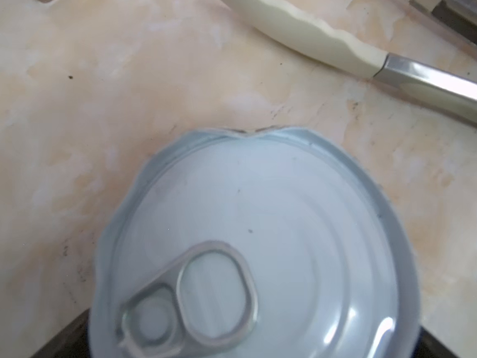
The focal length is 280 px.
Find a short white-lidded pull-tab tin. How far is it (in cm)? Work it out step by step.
Location: (254, 251)
Endpoints: (95, 274), (416, 274)
Apparent size = 416 − 95 = 321 px
Physical size ≈ 7.7 cm
Depth = focal length × physical size ÷ apparent size = 280 × 7.7 ÷ 321 = 6.7 cm
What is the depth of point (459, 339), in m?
0.112
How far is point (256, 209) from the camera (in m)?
0.071
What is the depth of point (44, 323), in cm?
12.0
